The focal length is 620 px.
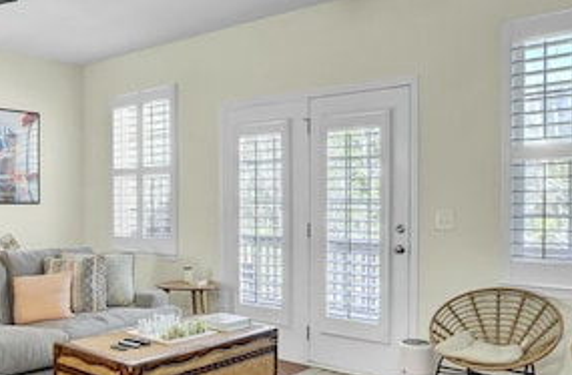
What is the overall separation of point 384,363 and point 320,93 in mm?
1964

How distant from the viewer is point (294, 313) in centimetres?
471

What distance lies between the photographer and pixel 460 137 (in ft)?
13.0

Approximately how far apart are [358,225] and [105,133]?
296 centimetres

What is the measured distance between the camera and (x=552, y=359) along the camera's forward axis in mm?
3623

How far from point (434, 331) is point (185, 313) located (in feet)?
7.45

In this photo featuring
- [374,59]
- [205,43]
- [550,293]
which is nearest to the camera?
[550,293]

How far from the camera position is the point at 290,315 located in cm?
473

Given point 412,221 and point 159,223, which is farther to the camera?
point 159,223

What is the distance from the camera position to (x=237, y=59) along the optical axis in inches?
199

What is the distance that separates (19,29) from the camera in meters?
4.88

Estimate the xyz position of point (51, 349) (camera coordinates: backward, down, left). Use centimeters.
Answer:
(-355, 98, 142)

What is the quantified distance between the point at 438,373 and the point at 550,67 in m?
1.89

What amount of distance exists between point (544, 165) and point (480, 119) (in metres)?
0.46

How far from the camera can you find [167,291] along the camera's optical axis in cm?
520

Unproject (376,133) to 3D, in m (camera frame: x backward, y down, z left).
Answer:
(-4.31, -0.36, -0.59)

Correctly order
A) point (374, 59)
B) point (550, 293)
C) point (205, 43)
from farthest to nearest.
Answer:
point (205, 43)
point (374, 59)
point (550, 293)

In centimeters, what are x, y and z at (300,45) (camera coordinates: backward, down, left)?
(-472, -105, -8)

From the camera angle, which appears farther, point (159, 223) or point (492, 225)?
point (159, 223)

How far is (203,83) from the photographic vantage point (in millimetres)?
5275

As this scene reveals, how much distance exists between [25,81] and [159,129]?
4.65 feet

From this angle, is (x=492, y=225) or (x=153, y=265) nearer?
(x=492, y=225)

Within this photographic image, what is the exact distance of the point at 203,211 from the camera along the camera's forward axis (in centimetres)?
526
